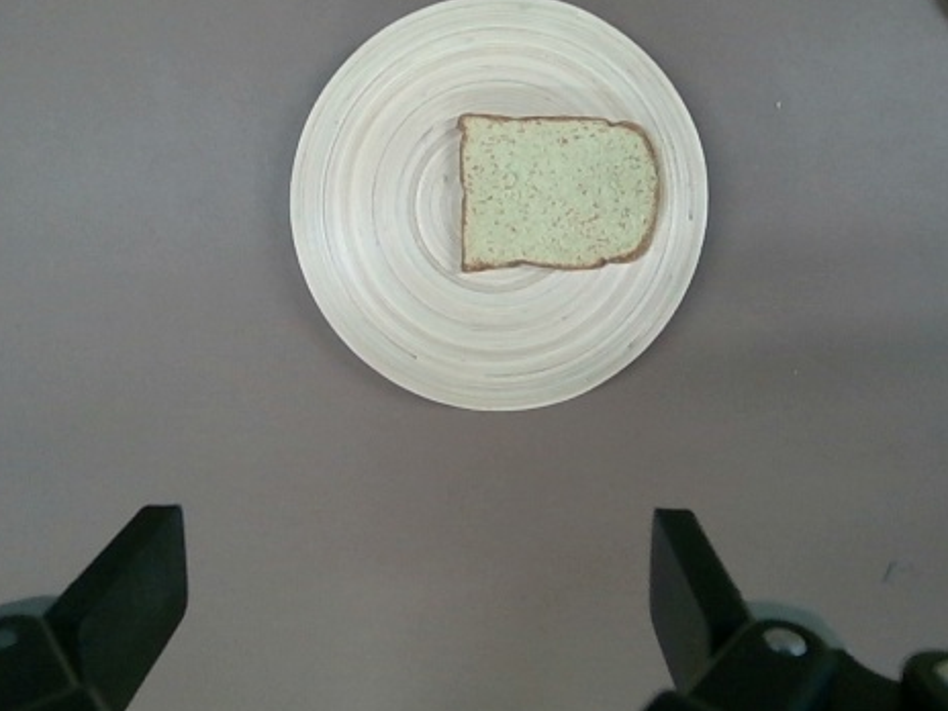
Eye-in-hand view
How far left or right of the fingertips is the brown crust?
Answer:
My estimate is 13.8cm to the right.
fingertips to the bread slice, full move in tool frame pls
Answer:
I'd say 7.5cm to the right, 7.3cm up and 42.2cm forward.
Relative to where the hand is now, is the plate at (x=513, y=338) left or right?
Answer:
Going by the photo, right.
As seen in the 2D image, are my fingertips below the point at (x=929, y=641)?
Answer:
No.
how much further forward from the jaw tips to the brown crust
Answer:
41.2cm in the pointing direction.
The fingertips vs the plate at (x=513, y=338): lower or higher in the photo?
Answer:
In the photo, the fingertips appear lower than the plate at (x=513, y=338).
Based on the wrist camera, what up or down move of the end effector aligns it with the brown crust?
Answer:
It's 3.6cm up.
